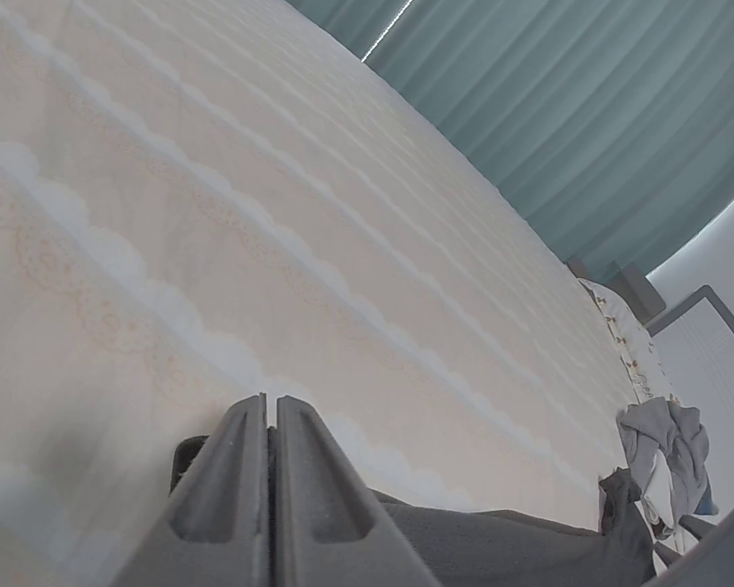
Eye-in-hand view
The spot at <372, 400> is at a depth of 170 millimetres.
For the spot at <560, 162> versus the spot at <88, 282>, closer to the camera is the spot at <88, 282>.
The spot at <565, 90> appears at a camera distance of 1243 millimetres.
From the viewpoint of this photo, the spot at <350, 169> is 311 millimetres away.
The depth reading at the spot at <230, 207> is 165 millimetres.
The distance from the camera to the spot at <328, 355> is 164 millimetres.
